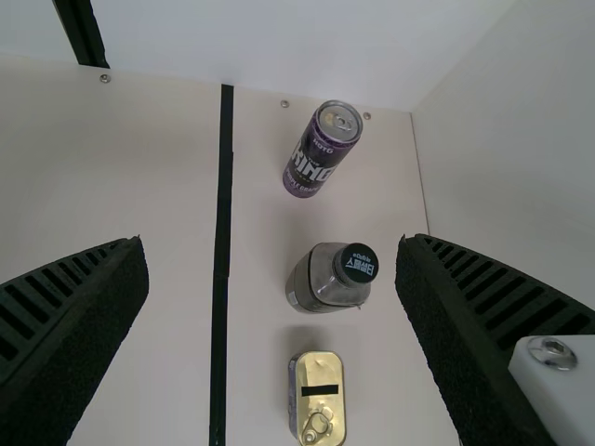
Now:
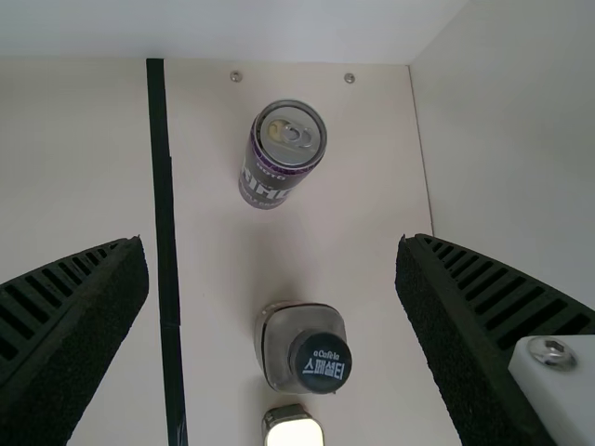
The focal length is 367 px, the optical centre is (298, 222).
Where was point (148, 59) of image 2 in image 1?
[222, 85]
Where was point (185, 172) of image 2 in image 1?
[243, 164]
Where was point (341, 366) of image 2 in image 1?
[372, 267]
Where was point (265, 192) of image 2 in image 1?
[310, 172]
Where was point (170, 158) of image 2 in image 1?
[232, 153]
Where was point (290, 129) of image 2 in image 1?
[339, 118]
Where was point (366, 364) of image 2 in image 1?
[376, 330]
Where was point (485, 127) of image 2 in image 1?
[468, 147]
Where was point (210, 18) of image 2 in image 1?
[277, 58]
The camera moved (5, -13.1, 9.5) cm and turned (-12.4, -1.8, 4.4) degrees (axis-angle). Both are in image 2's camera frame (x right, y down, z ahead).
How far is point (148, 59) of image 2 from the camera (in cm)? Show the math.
Same point in image 1: (222, 85)
Lens distortion: small
Corrected for the turn = (222, 85) rotated by (12.4, 1.8, -4.4) degrees = (212, -7)
Parallax in y = -7 - 59 = -66 px
Pixels from centre = -7 - 222 = -229 px
Depth = (focal length * move down - pixels from centre * move ahead) / parallax = (367 * (-13.1) - (-229) * 9.5) / (-66) = (-4807.7 - (-2175.5)) / (-66) = -2632.2 / (-66) = 39.9 cm
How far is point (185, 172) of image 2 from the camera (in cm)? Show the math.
Same point in image 1: (243, 164)
Lens distortion: small
Corrected for the turn = (243, 164) rotated by (12.4, 1.8, -4.4) degrees = (244, 83)
Parallax in y = 83 - 172 = -89 px
Pixels from centre = 83 - 222 = -139 px
Depth = (focal length * move down - pixels from centre * move ahead) / parallax = (367 * (-13.1) - (-139) * 9.5) / (-89) = (-4807.7 - (-1320.5)) / (-89) = -3487.2 / (-89) = 39.2 cm
